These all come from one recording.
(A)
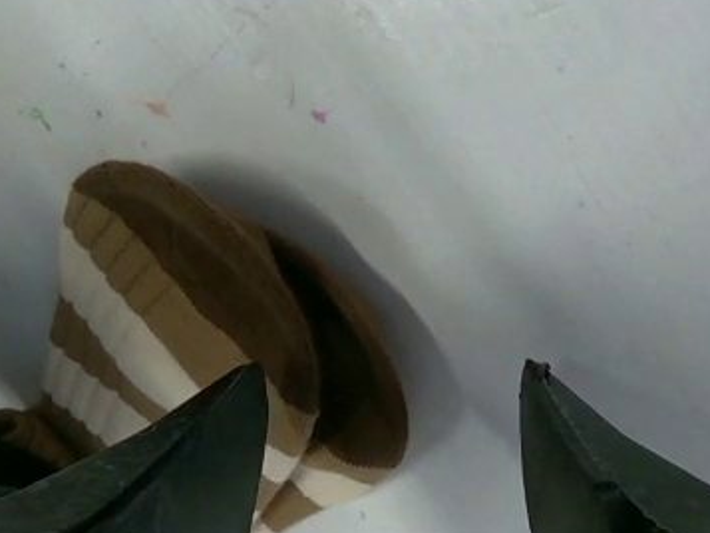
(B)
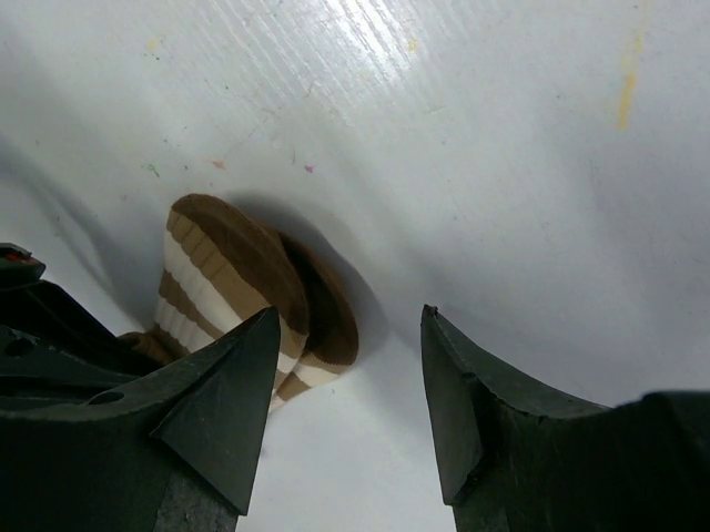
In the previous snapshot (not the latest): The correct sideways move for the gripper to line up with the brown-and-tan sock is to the left.
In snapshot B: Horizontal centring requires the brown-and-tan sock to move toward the right.
